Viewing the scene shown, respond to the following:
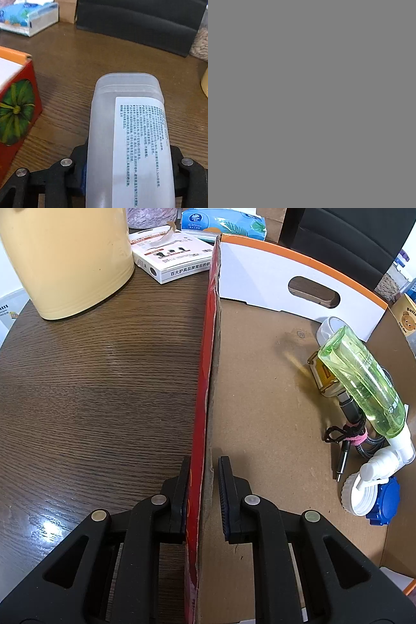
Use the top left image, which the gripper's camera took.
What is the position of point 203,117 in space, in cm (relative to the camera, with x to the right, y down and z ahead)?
(13.2, 2.1, 17.9)

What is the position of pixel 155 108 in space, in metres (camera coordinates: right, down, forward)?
(0.026, 0.003, 0.077)

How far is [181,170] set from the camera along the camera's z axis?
0.210 ft

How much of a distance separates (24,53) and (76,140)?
0.09 m

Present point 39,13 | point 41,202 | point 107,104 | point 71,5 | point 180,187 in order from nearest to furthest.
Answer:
point 180,187 < point 107,104 < point 41,202 < point 39,13 < point 71,5

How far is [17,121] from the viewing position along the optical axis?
0.12 m

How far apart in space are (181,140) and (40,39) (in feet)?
0.98

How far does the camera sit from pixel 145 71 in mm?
232

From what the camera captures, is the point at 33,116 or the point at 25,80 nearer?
the point at 25,80

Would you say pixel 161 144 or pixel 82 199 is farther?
pixel 82 199

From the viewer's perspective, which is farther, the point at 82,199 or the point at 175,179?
the point at 82,199

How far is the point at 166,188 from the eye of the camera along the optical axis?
5.3cm

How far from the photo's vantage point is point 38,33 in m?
0.29

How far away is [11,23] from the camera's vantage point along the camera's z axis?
0.27 metres

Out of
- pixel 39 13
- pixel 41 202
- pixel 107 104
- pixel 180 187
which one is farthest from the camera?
pixel 39 13

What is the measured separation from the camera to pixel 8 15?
0.26 metres

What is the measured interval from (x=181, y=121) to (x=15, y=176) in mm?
179

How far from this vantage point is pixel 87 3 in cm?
26.7

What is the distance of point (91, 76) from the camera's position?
0.701ft

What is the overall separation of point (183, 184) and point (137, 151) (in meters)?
0.03

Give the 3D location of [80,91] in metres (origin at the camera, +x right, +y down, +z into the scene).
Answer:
(-0.030, -0.015, 0.194)

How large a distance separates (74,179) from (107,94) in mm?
48

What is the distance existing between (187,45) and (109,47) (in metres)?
0.15
